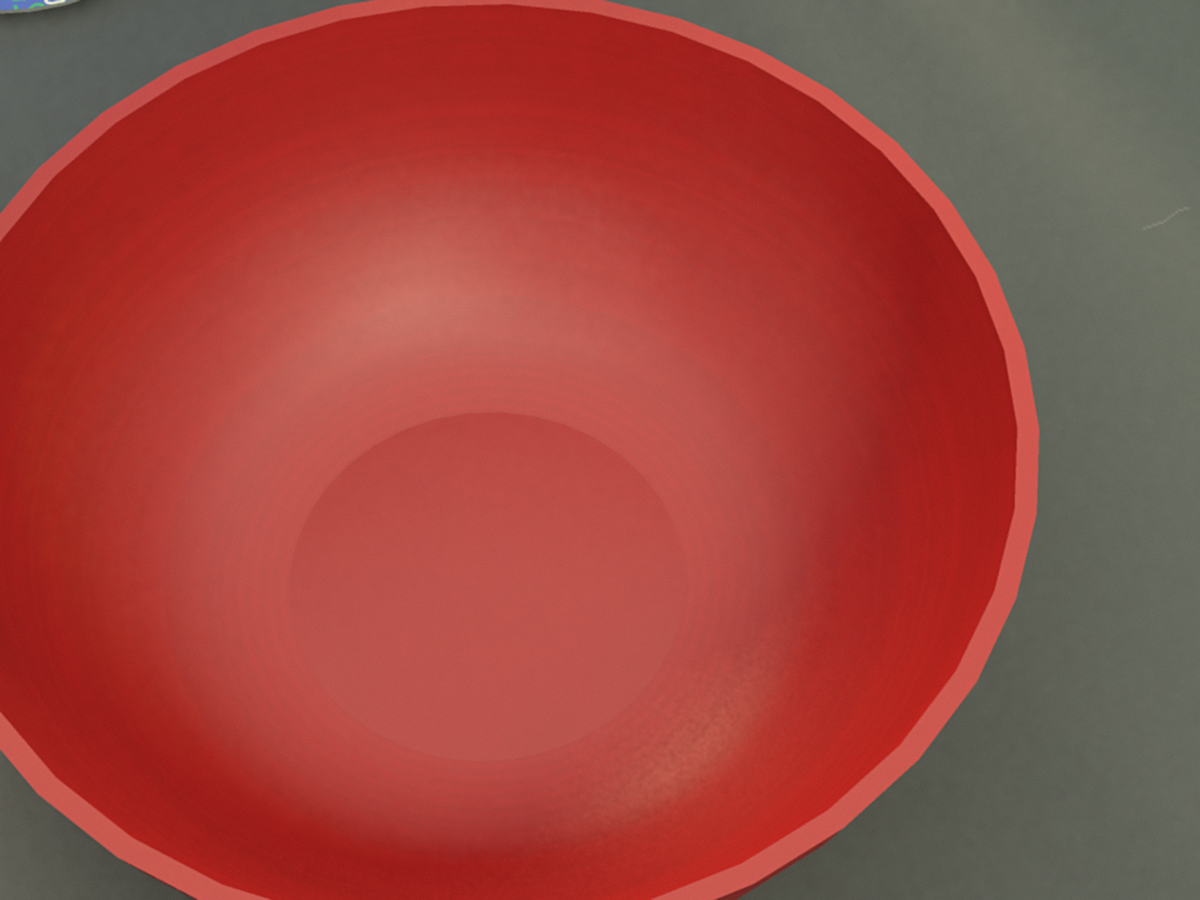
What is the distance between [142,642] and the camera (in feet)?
1.10

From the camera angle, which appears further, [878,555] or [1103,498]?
[1103,498]

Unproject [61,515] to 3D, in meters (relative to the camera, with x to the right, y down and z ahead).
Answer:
(-0.082, 0.010, 0.336)

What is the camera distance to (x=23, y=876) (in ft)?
1.09

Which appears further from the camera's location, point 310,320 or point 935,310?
point 310,320

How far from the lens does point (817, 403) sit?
1.165 feet

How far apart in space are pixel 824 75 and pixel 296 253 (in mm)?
112

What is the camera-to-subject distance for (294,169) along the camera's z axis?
36.2 centimetres

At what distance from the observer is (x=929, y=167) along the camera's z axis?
0.40m

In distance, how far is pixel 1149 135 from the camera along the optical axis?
0.41 meters

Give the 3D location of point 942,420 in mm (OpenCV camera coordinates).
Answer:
(52, -4, 333)

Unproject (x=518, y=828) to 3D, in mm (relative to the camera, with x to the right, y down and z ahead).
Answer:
(-12, 57, 329)

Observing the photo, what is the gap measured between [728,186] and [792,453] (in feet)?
0.15

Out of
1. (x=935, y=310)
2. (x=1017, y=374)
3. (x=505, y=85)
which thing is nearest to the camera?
(x=1017, y=374)

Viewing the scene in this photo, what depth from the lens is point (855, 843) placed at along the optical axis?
33.5 centimetres

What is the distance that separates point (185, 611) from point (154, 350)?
0.04 metres

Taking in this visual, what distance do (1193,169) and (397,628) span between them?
0.17 meters

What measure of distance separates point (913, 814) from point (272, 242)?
139 mm

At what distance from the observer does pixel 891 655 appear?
0.32 meters

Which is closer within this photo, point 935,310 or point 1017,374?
point 1017,374

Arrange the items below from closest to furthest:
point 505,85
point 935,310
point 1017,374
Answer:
1. point 1017,374
2. point 935,310
3. point 505,85

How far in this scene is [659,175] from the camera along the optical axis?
1.196ft

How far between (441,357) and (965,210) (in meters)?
0.10
